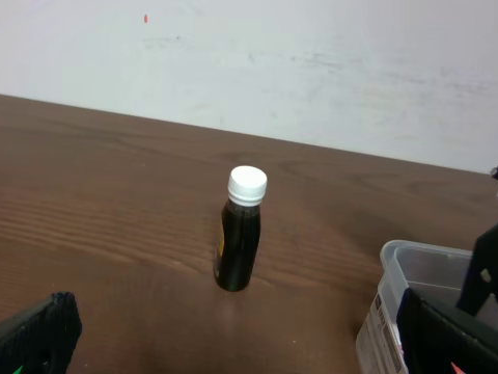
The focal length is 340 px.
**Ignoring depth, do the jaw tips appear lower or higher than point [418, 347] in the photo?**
Higher

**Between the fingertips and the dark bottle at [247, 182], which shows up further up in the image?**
The dark bottle at [247, 182]

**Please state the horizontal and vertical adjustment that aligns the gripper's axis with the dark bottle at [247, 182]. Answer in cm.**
Right: 1.3 cm, down: 3.8 cm

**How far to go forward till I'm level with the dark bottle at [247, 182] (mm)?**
165 mm

